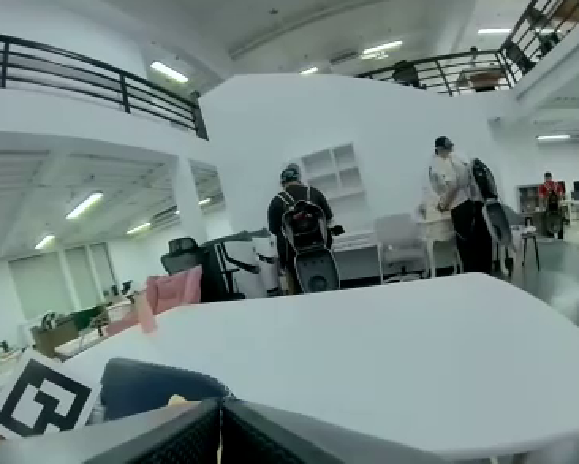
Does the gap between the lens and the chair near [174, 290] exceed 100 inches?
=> No
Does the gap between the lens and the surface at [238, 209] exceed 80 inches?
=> Yes
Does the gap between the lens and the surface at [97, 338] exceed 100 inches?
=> No
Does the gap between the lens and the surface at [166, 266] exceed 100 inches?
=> No
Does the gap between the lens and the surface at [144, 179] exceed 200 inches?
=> No
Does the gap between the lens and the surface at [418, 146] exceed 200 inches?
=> No
